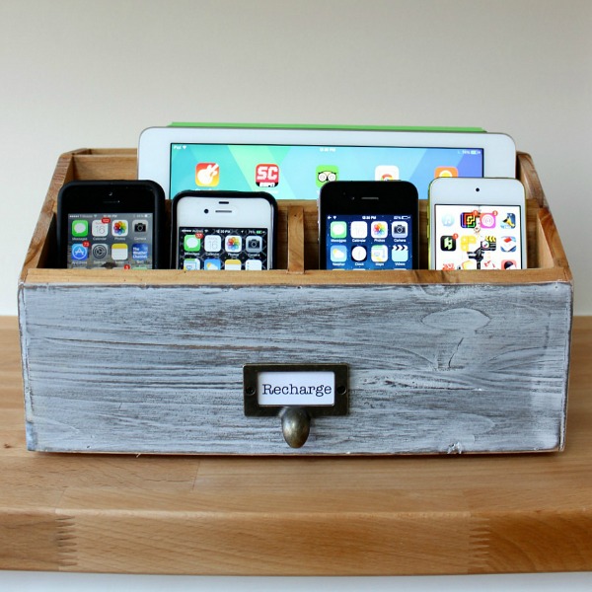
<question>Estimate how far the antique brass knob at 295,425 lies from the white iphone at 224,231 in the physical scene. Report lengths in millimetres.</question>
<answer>About 129 millimetres, straight-line.</answer>
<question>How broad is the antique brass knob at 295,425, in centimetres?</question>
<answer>Around 1.6 centimetres, I'd say.</answer>
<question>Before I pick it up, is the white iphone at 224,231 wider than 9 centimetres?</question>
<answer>no</answer>
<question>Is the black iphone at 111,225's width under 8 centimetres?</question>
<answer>yes</answer>
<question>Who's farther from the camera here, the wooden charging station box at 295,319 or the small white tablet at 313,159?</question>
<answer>My answer is the small white tablet.</answer>
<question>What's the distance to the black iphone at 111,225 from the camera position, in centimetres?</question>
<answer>Looks like 69.1 centimetres.</answer>
